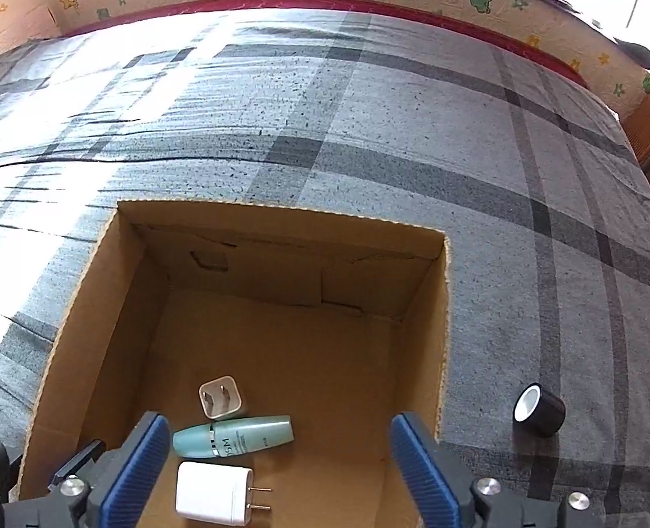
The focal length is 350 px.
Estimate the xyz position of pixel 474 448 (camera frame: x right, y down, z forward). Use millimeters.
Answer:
(124, 139, 228)

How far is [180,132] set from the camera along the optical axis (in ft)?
1.39

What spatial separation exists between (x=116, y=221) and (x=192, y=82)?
0.41 m

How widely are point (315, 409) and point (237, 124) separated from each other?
36.2 cm

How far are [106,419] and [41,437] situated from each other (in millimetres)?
65

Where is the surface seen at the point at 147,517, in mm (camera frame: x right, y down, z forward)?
(-132, 188, 185)

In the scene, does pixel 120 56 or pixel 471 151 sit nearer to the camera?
pixel 471 151

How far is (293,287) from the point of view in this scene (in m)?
0.26

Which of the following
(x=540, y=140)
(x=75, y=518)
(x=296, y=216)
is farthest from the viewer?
(x=540, y=140)

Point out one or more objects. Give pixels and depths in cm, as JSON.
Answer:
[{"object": "small plug", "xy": [221, 398], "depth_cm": 21.7}, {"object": "teal bottle", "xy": [233, 437], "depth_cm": 20.5}, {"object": "grey plaid bed", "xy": [345, 120], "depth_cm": 43.0}, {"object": "black tape roll", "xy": [539, 409], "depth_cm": 21.8}, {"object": "large charger", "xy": [213, 493], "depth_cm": 18.1}]

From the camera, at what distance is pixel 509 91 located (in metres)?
0.52

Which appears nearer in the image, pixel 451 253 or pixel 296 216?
pixel 296 216

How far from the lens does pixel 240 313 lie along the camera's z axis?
28.2cm

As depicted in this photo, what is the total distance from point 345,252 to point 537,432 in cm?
21.7

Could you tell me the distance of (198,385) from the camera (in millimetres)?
247

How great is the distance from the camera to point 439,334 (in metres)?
0.17

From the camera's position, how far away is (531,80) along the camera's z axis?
561mm

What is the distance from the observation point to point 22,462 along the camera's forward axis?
112 mm
